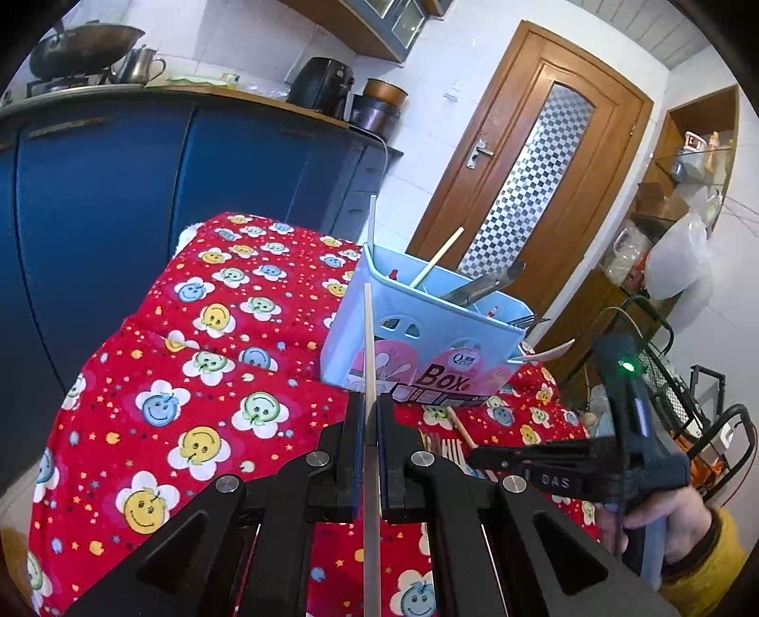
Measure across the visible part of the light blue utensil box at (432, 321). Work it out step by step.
Physical size: about 12.4 cm
Edges: (407, 401), (449, 271)
Size in pixels = sqrt((449 - 407)^2 + (401 - 271)^2) = 137 px
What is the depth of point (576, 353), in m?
1.050
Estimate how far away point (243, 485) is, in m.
0.066
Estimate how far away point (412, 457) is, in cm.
8.1
